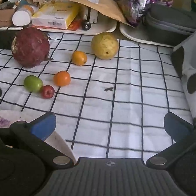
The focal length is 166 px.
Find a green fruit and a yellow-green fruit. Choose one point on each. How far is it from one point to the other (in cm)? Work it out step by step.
Green fruit: pixel (33, 83), depth ≈ 24.7 cm
Yellow-green fruit: pixel (105, 45), depth ≈ 30.4 cm
Difference across the image ≈ 13.3 cm
Depth difference = 30.4 - 24.7 = 5.7 cm
Distance = √(difference across the image² + depth difference²) = √(13.3² + 5.7²) = 14.5 cm
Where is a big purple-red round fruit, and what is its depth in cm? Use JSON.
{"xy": [30, 47], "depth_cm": 26.3}
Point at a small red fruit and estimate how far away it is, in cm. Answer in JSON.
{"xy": [48, 91], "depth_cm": 24.6}
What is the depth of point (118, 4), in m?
0.437
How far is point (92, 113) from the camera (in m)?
0.239
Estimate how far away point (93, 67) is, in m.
0.316
